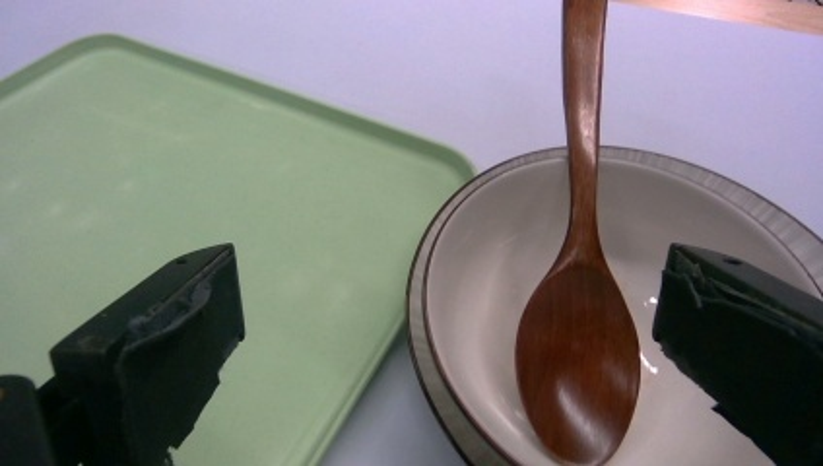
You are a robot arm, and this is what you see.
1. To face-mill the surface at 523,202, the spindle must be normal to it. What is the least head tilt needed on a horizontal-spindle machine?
27°
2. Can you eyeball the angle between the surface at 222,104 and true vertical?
90°
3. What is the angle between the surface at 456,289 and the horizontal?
68°
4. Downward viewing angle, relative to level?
55°
